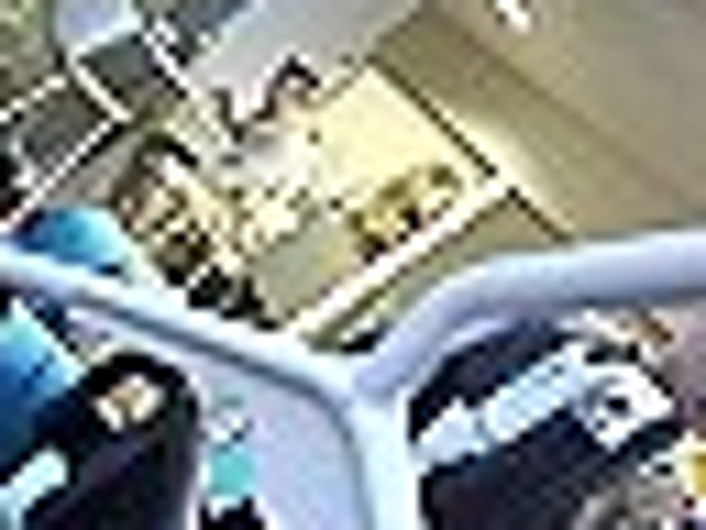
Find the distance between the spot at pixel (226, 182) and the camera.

The spot at pixel (226, 182) appears at a camera distance of 363 cm.

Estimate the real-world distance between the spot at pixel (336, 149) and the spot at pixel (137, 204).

The spot at pixel (137, 204) lies at a distance from the spot at pixel (336, 149) of about 140 cm.

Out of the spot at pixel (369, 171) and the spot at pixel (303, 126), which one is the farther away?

Between the spot at pixel (369, 171) and the spot at pixel (303, 126), the object deeper in the scene is the spot at pixel (369, 171).

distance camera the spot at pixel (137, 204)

The camera sees the spot at pixel (137, 204) at a depth of 353 cm.

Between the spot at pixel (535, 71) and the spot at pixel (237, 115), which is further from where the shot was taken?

Comparing how far the spot at pixel (237, 115) and the spot at pixel (535, 71) are from the camera, the farther is the spot at pixel (535, 71).

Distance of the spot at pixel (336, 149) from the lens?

The camera is separated from the spot at pixel (336, 149) by 470 cm.

